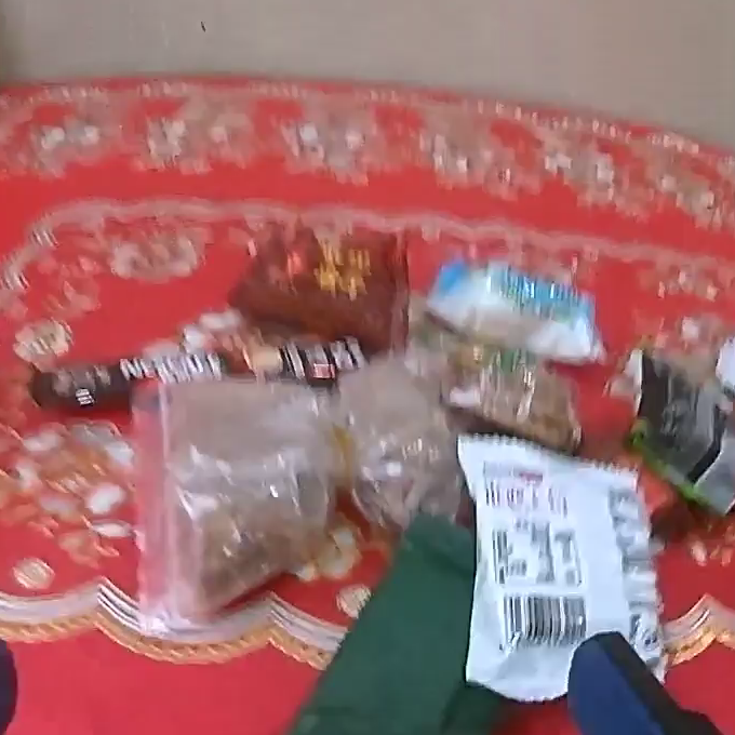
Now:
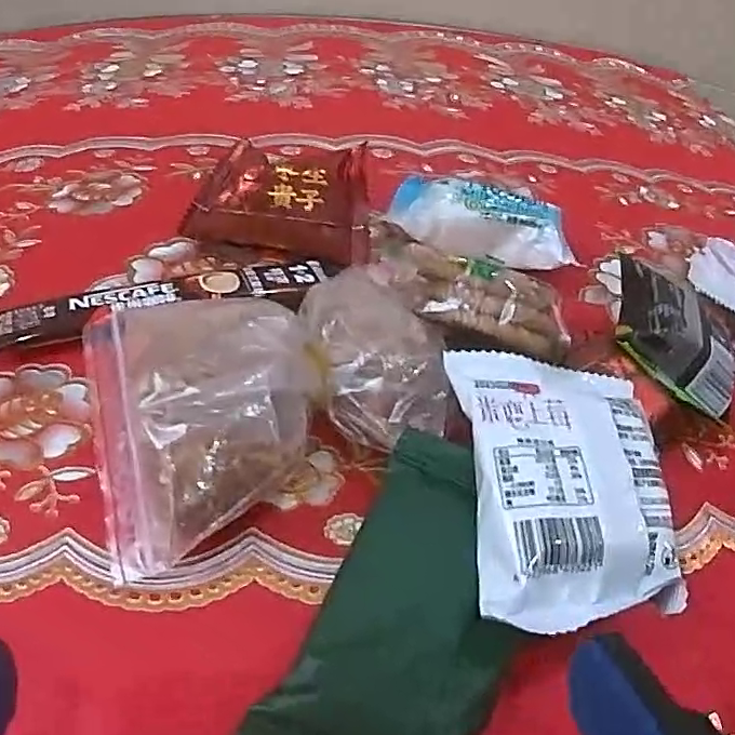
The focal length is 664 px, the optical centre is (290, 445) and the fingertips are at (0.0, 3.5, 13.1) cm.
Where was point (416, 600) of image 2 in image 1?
[411, 668]
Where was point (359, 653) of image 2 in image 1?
[355, 713]
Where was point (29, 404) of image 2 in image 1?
[79, 461]
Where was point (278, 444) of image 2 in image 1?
[301, 521]
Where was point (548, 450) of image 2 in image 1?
[544, 534]
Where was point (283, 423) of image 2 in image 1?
[306, 502]
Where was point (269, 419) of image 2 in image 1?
[293, 498]
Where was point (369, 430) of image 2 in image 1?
[386, 512]
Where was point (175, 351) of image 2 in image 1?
[213, 428]
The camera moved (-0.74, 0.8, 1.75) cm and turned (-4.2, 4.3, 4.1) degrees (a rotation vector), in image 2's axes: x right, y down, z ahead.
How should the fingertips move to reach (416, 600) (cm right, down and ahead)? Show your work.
Match in image 1: (411, 668)
Lens distortion: small
With the camera's turn undone = (411, 668) rotated by (4.2, -4.3, -4.1) degrees = (372, 606)
Shift in x = 372 - 416 = -44 px
Pixels from centre = 372 - 290 = 82 px
Depth = (focal length * move right - pixels from centre * move ahead) / shift = (664 * (-0.74) - 82 * 1.75) / (-44) = (-491.36 - 143.5) / (-44) = -634.86 / (-44) = 14.4 cm
Right of the camera: about 2.8 cm
Down from the camera: about 3.5 cm
From the fingertips = (right, down, depth) - fingertips = (2.8, 3.5, 14.4) - (0.0, 3.5, 13.1) = (2.8, 0.0, 1.3) cm
Between the fingers? maybe
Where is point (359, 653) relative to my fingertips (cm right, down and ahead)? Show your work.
Match in image 1: (355, 713)
Lens distortion: significant, but it mostly cancels in the depth
With the camera's turn undone = (355, 713) rotated by (4.2, -4.3, -4.1) degrees = (321, 653)
Shift in x = 321 - 359 = -38 px
Pixels from centre = 321 - 290 = 31 px
Depth = (focal length * move right - pixels from centre * move ahead) / shift = (664 * (-0.74) - 31 * 1.75) / (-38) = (-491.36 - 54.25) / (-38) = -545.61 / (-38) = 14.4 cm
Right of the camera: about 1.5 cm
Down from the camera: about 4.7 cm
From the fingertips = (right, down, depth) - fingertips = (1.5, 4.7, 14.4) - (0.0, 3.5, 13.1) = (1.5, 1.2, 1.3) cm
Between the fingers? maybe
